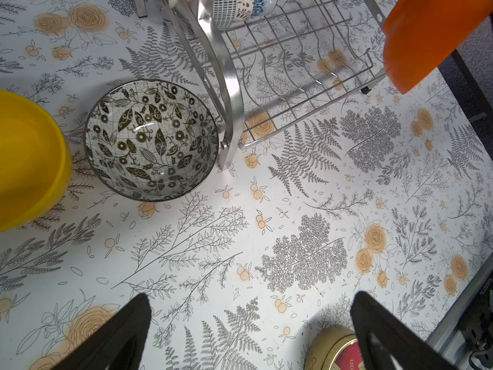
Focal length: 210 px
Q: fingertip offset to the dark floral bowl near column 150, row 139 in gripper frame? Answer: To bring the fingertips to the dark floral bowl near column 150, row 139, the gripper must move 0.12 m left, 0.02 m up and 0.18 m forward.
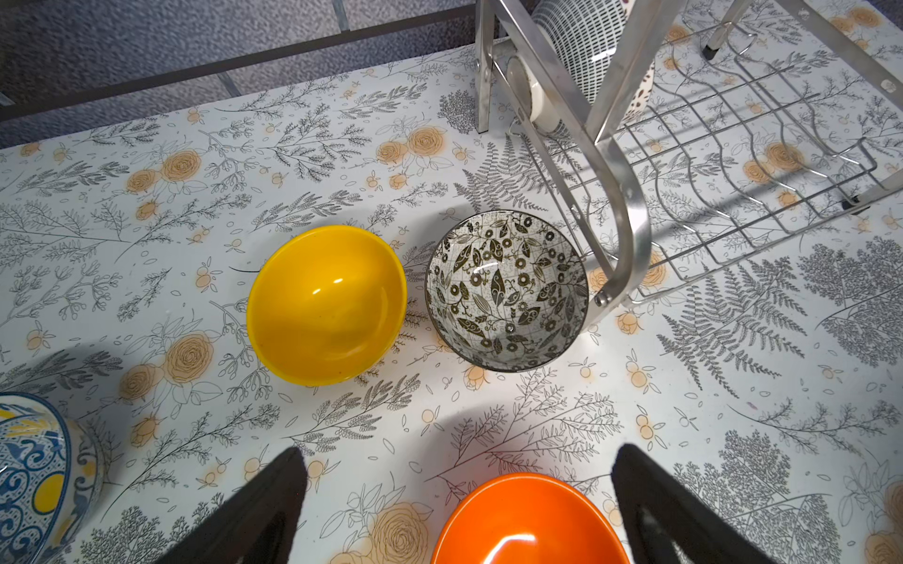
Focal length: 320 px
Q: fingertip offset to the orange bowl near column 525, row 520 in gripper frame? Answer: To bring the fingertips to the orange bowl near column 525, row 520, the gripper must move 0.05 m right, 0.14 m down and 0.06 m forward.
